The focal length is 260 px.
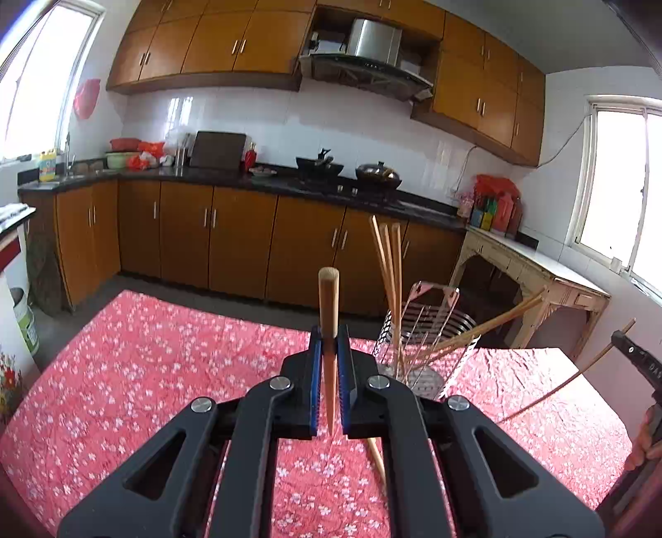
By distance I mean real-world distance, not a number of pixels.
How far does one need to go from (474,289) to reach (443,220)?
0.493 m

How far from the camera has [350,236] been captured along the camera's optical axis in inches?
55.86

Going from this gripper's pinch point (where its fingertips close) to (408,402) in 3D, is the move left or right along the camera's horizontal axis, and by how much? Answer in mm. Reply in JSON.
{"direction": "right", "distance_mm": 24}

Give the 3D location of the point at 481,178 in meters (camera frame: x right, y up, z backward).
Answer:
(1.278, 0.758, -1.784)

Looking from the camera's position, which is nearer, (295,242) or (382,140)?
(295,242)

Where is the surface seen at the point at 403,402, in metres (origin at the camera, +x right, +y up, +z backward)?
(0.022, -0.040, -0.067)

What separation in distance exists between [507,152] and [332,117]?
1.407 m

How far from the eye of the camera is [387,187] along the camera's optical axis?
5.058 ft

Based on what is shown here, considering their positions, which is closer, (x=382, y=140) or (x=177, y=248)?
(x=177, y=248)

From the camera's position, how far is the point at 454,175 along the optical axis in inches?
72.30

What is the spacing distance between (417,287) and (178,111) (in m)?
2.193

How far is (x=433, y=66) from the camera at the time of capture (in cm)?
125.2

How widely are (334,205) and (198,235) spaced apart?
80.7 cm

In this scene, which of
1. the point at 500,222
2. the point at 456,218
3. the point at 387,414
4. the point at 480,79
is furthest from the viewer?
the point at 456,218

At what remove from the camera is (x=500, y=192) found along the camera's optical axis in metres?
1.630

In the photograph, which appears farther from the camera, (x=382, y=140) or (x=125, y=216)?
(x=382, y=140)

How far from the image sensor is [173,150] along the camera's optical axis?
1531 mm

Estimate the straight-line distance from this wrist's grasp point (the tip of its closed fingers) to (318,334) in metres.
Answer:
0.017

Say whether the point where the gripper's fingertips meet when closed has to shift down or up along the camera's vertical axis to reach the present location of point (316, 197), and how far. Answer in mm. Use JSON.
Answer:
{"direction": "up", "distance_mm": 413}

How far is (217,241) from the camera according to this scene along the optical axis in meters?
1.373

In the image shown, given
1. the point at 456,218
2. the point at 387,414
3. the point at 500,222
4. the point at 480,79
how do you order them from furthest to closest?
the point at 456,218, the point at 500,222, the point at 480,79, the point at 387,414

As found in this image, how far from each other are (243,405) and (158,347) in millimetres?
351

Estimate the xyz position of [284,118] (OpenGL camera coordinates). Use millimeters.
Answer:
(-331, 1095, -1617)

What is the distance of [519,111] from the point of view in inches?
50.67

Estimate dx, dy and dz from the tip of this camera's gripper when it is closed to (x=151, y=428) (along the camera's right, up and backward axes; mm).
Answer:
(-205, -148, -65)

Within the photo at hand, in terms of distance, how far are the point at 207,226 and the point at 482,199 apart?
2.048 meters

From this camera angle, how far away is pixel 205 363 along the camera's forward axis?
32.1 cm
